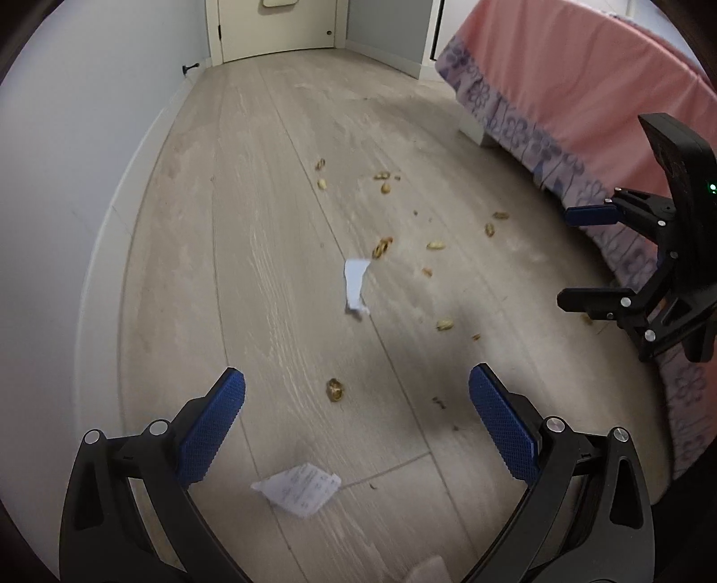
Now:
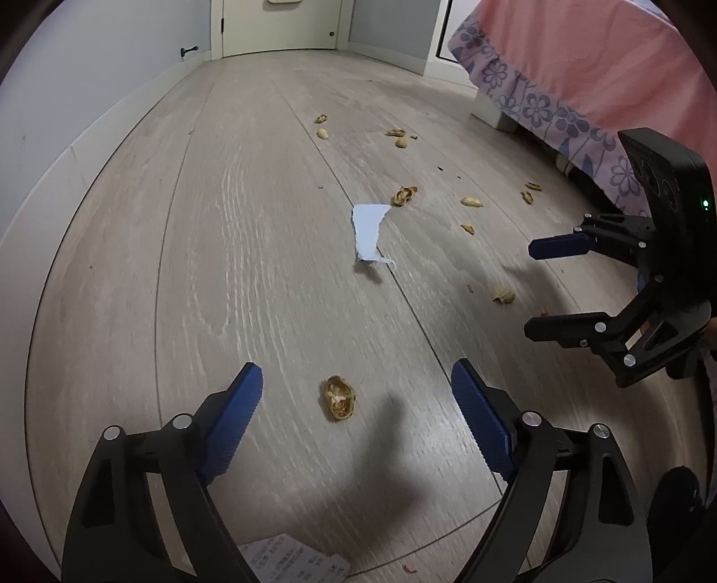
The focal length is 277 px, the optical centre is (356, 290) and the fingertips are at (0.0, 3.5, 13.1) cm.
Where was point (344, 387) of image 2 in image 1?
[339, 384]
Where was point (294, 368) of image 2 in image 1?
[311, 374]
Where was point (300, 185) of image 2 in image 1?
[308, 244]
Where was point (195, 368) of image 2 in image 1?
[257, 378]
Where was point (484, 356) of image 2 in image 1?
[424, 366]
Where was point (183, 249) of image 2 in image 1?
[234, 299]
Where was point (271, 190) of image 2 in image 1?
[288, 249]
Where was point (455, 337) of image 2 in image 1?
[405, 355]
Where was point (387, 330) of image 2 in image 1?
[364, 351]
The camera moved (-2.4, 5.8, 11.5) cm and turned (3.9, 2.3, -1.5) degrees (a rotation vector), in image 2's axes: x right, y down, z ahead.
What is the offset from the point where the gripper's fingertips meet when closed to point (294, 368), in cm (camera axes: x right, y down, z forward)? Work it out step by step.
Same point in image 1: (311, 374)
Lens distortion: too large to triangulate
Depth ≈ 14.0 cm
Right of the camera ≈ -3.3 cm
Down from the camera ≈ 4.1 cm
Offset = (right, down, depth) - fingertips = (-3.3, 4.1, 14.0) - (0.0, 3.5, 13.1) = (-3.3, 0.6, 0.9) cm
Between the fingers? maybe
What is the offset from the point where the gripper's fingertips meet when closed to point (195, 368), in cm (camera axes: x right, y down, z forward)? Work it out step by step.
Same point in image 1: (257, 378)
Lens distortion: too large to triangulate
Depth ≈ 12.9 cm
Right of the camera ≈ -8.8 cm
Down from the camera ≈ 4.3 cm
Offset = (right, down, depth) - fingertips = (-8.8, 4.3, 12.9) - (0.0, 3.5, 13.1) = (-8.8, 0.8, -0.2) cm
Between the fingers? no
